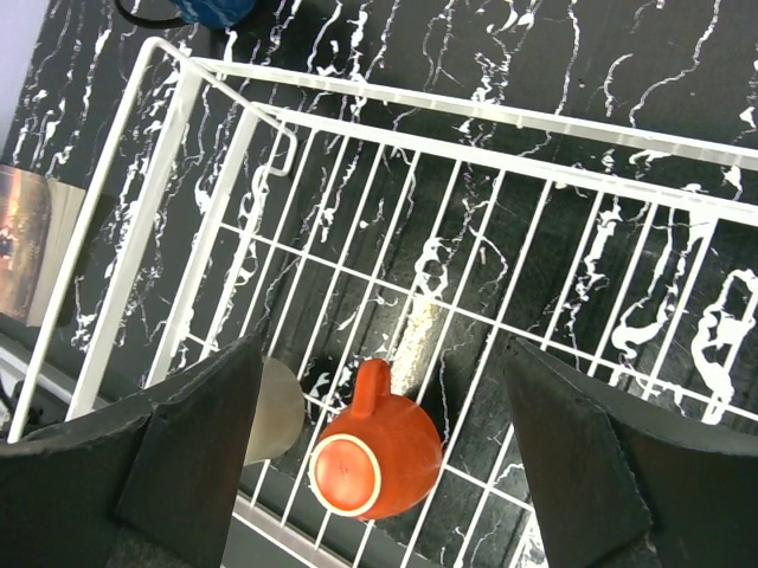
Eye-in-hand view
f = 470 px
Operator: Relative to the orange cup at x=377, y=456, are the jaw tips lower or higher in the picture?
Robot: higher
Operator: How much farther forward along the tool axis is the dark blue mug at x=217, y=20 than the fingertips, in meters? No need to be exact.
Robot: approx. 0.35 m
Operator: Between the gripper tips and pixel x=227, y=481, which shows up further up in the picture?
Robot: the gripper tips
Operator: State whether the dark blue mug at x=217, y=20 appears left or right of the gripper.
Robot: left
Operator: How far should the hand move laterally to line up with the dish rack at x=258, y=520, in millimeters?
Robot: left 77 mm
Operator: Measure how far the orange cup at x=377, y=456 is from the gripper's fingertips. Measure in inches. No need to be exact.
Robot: approx. 3 in
